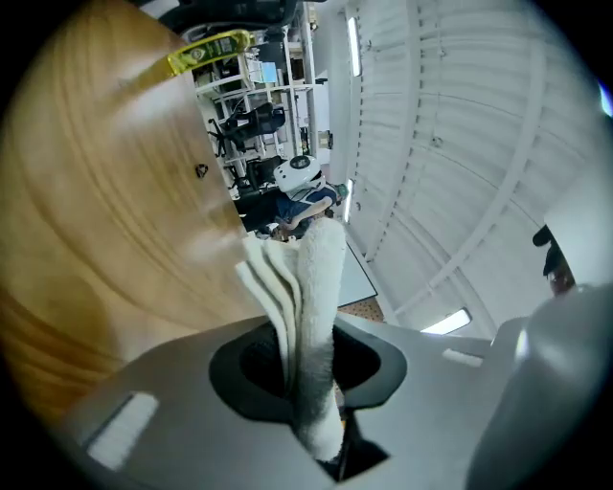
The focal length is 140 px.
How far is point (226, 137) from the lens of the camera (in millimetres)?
1750

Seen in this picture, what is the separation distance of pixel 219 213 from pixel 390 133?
10.133 feet

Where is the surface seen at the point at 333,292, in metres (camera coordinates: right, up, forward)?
(0.017, -0.031, 0.085)

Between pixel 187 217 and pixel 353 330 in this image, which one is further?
pixel 187 217

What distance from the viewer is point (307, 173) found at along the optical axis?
108.9 centimetres

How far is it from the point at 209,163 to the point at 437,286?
2.943m

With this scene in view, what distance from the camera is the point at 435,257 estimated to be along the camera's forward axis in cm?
184.3

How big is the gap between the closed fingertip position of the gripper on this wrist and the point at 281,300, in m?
0.039

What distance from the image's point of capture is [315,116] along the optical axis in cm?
250.6

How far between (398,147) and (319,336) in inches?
107.01

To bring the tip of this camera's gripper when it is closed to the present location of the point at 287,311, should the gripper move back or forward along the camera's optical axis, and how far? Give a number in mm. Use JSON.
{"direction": "back", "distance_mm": 27}

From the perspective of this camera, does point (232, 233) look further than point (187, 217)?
Yes

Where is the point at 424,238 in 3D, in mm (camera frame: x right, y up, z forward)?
(1967, 48, 2001)

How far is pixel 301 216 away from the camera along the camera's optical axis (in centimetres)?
132.1

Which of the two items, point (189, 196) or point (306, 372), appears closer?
point (306, 372)

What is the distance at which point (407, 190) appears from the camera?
2.125 meters

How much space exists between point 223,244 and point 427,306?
10.438 feet

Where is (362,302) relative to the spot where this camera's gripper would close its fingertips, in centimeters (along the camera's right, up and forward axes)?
(127.2, -133.0, 288.9)

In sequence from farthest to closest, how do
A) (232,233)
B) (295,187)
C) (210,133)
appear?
(210,133) → (295,187) → (232,233)

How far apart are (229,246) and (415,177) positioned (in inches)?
106.29

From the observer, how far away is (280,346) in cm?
7.8

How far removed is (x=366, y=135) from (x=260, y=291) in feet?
12.396

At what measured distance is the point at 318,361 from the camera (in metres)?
0.074

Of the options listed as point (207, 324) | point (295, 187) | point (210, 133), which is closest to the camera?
point (207, 324)

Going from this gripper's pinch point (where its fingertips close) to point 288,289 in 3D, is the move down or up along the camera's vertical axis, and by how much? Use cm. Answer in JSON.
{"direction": "up", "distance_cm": 2.3}

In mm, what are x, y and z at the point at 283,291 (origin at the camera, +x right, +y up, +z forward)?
(-13, -31, 86)

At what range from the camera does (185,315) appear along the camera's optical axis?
0.144 metres
